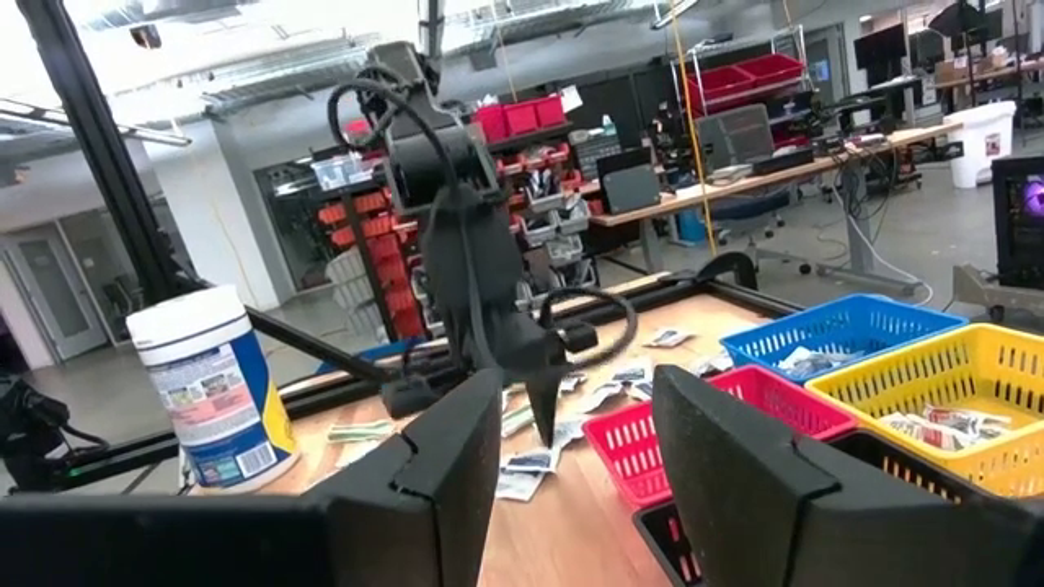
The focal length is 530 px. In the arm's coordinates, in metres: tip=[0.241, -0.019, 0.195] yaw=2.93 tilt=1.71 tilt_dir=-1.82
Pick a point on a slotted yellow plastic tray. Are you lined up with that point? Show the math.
Slotted yellow plastic tray: pixel (973, 369)
Where the gripper would land, going straight down: below the image
Error right in the image: about 0.286 m
Error up in the image: about 0.268 m
Image right, in the arm's axes = (cos(yaw), sin(yaw)) = (cos(2.93), sin(2.93)) = (-0.978, 0.210)
Image up, in the arm's axes = (-sin(yaw), cos(yaw)) = (-0.210, -0.978)
Move = error right * image right + error up * image up = 0.286 * (-0.978, 0.210) + 0.268 * (-0.210, -0.978) = (-0.336, -0.202) m
New position = tip + move = (0.241, -0.019) + (-0.336, -0.202) = (-0.095, -0.221) m
Distance to move = sqrt((-0.336)^2 + (-0.202)^2) = 0.392 m
Lined up (within 0.02 m)? 0.392 >= 0.02, so no
